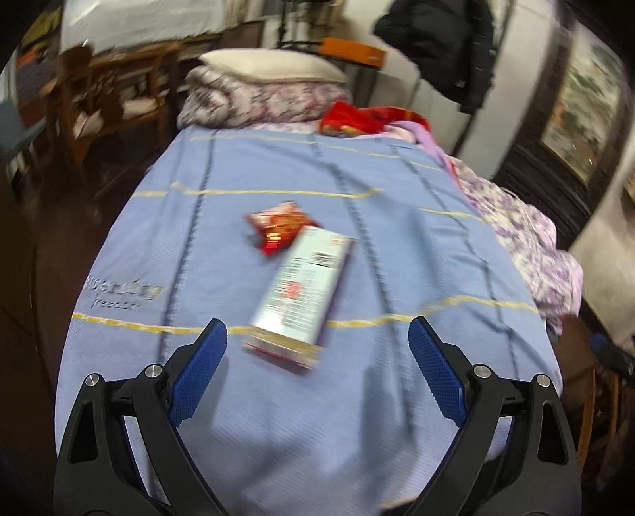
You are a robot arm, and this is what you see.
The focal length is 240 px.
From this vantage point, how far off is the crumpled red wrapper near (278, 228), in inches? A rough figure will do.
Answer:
8 in.
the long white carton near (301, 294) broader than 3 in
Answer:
Nope.
